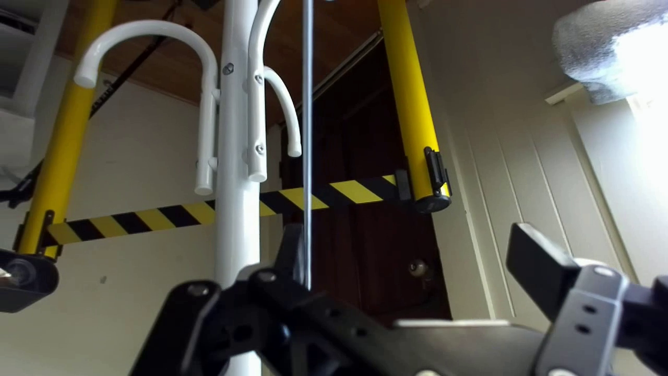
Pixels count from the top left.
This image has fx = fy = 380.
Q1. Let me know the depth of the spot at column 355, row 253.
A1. approx. 150 cm

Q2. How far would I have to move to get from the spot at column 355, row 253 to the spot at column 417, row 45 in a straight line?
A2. approx. 85 cm

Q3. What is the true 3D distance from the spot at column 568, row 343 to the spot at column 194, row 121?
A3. approx. 212 cm

